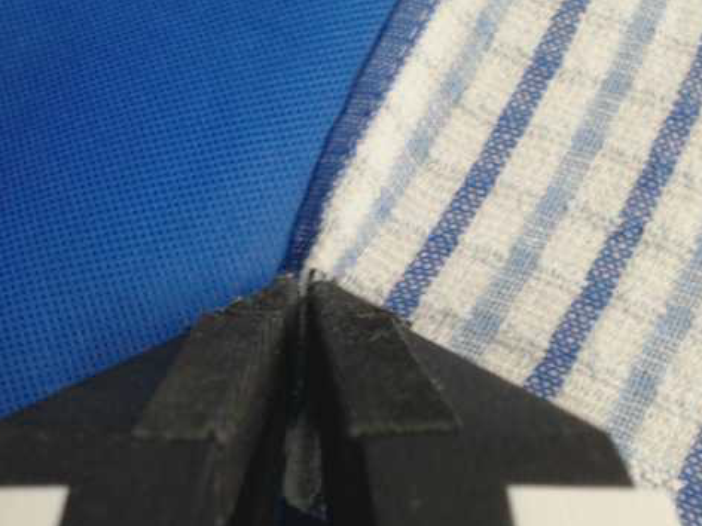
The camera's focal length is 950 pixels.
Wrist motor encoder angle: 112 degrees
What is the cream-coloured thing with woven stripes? A cloth, like a kitchen towel
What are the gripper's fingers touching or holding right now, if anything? The dark fingers appear to be pinching or touching the edge of a striped cloth.
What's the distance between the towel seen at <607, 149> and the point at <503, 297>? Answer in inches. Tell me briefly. Best guess: 1.3 in.
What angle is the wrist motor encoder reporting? The wrist motor encoder reads 112 degrees.
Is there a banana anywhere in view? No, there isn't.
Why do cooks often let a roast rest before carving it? Resting helps the meat hold on to its juices when it is cut.
